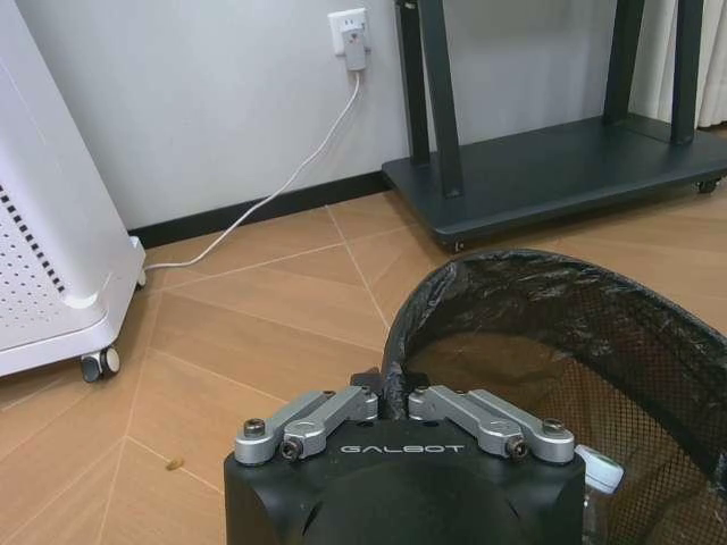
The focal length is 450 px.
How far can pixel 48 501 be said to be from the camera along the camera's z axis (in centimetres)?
54.3

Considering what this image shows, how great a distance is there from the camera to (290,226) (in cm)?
111.0

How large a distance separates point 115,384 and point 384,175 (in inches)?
28.69

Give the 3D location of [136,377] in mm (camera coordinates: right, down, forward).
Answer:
(-369, 159, 716)

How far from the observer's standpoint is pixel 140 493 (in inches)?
21.03

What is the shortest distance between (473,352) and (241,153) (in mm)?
938

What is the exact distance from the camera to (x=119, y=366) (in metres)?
0.75

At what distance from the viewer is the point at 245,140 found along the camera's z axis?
1.06 metres

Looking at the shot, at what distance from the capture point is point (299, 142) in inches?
43.27

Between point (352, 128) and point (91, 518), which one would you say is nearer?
point (91, 518)

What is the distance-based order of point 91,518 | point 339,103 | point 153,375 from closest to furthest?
point 91,518, point 153,375, point 339,103

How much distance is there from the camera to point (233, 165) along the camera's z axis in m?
1.09

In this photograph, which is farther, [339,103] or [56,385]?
[339,103]

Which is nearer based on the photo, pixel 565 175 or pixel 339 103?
pixel 565 175

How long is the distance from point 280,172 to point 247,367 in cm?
58.8

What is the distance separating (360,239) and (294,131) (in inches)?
12.69

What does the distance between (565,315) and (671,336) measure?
55 mm

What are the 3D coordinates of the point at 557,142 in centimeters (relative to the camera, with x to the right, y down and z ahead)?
(46.6, -33.3, 108.8)

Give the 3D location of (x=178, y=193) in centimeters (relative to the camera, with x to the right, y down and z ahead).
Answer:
(-45.6, -20.8, 108.7)

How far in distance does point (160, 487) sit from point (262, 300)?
38.5 cm

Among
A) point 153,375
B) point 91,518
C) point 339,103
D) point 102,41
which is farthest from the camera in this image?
point 339,103

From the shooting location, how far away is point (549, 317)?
274 millimetres

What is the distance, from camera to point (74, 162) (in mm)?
730
